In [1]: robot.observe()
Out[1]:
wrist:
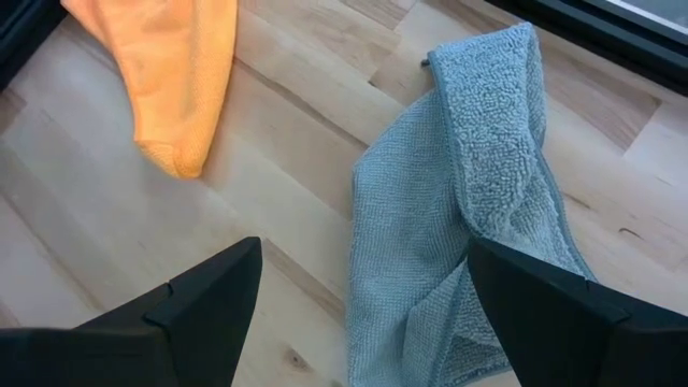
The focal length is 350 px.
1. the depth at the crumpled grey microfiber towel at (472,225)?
About 175 mm.
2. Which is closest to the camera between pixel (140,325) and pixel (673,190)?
Going with pixel (140,325).
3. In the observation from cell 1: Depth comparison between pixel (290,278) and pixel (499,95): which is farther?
That's pixel (290,278).
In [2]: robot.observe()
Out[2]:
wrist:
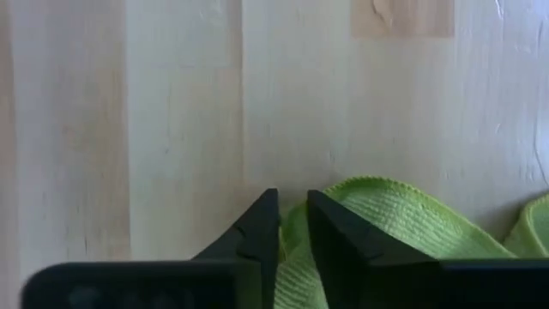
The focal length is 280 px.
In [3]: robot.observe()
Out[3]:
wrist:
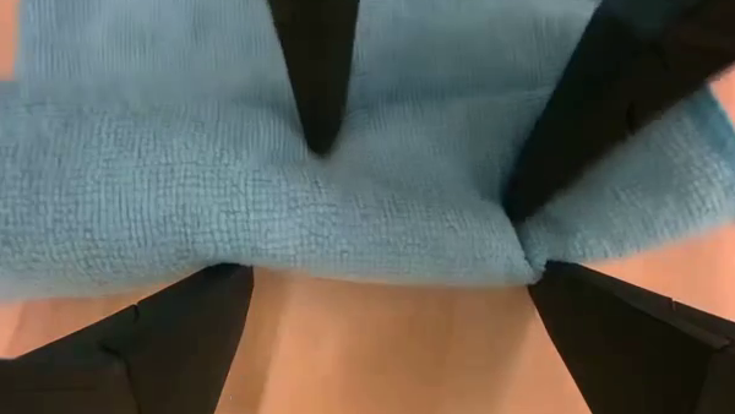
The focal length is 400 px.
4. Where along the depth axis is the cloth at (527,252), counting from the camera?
Looks like 101 mm.
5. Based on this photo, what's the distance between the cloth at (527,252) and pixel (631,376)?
I get 35 mm.
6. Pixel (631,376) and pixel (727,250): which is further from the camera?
I think pixel (727,250).
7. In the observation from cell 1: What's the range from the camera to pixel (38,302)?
Roughly 282 mm from the viewpoint.
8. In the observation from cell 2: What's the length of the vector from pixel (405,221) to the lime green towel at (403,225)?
About 2 mm.
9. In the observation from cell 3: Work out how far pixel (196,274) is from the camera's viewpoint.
86 mm, roughly.
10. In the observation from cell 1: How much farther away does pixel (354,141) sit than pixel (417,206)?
It's 42 mm farther away.
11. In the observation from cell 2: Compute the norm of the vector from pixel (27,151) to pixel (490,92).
I get 188 mm.
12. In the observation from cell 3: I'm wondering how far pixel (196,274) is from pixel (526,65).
About 107 mm.
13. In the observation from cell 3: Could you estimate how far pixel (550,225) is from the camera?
Roughly 101 mm.
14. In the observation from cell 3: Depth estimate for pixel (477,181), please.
Its depth is about 106 mm.
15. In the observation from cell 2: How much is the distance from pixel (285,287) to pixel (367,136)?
67 mm or so.
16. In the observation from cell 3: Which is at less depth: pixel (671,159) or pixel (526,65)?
Going with pixel (671,159).
